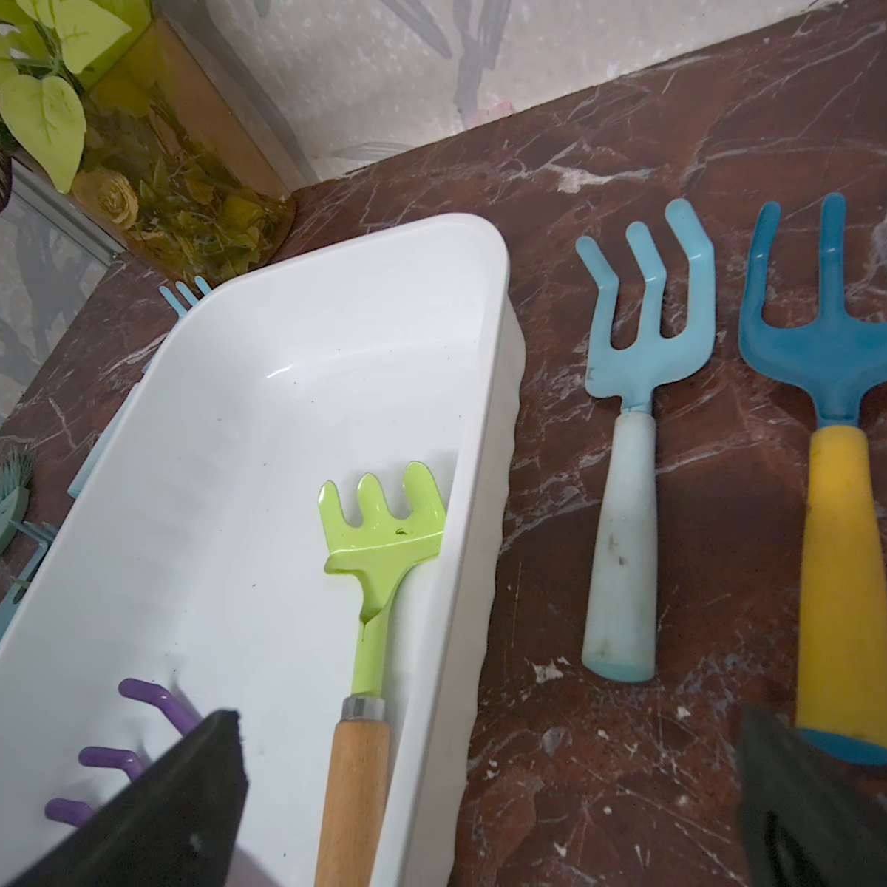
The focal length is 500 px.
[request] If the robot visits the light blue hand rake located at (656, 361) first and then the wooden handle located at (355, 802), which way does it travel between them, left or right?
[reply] left
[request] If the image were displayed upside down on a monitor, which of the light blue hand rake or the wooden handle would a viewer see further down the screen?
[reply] the light blue hand rake
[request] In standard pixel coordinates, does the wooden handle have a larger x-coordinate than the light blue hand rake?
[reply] no
